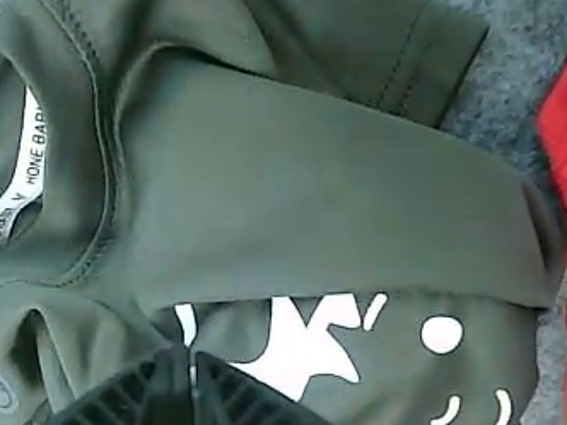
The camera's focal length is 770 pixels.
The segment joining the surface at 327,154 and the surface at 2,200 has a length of 4 inches.
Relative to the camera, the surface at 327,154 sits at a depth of 8 inches.
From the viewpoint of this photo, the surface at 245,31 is 8 inches away.
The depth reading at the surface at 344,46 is 9 inches.
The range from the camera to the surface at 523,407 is 8 inches.
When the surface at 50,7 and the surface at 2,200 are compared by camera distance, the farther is the surface at 2,200.
